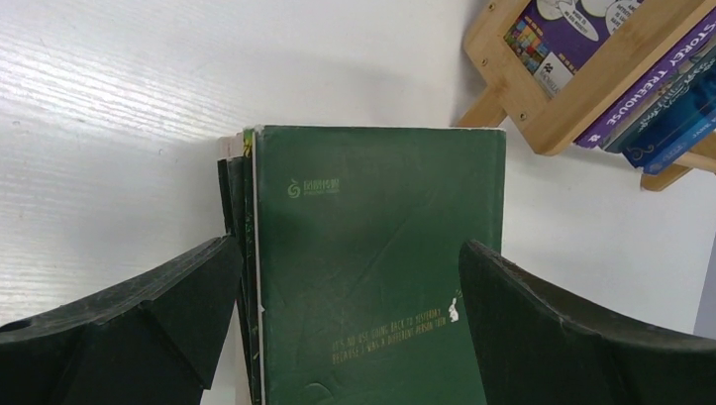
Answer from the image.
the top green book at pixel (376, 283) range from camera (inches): 8
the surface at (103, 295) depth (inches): 4
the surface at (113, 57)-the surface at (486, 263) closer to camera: surface at (486, 263)
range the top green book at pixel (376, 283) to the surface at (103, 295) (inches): 5
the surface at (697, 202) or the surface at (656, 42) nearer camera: surface at (656, 42)
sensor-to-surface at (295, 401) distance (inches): 7
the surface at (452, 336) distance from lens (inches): 9
